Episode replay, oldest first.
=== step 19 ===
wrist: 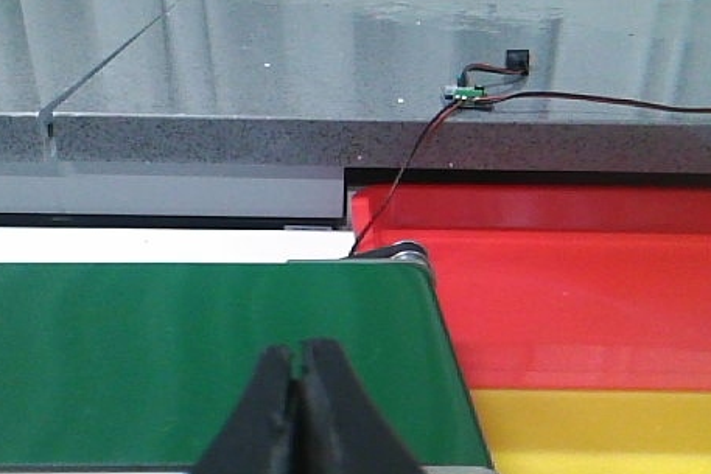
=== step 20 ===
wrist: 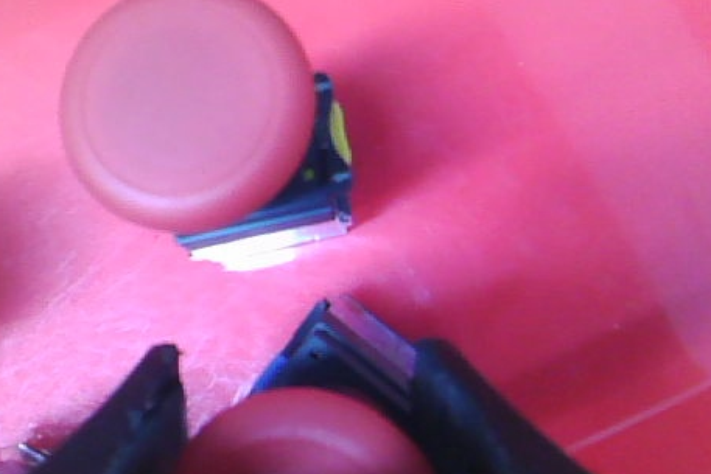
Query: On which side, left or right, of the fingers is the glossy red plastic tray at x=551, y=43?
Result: right
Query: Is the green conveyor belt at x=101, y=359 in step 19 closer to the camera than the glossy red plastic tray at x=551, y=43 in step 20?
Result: nope
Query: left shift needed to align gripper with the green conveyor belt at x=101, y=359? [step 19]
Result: yep
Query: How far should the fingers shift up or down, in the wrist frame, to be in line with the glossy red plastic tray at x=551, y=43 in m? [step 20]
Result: up: 0.039
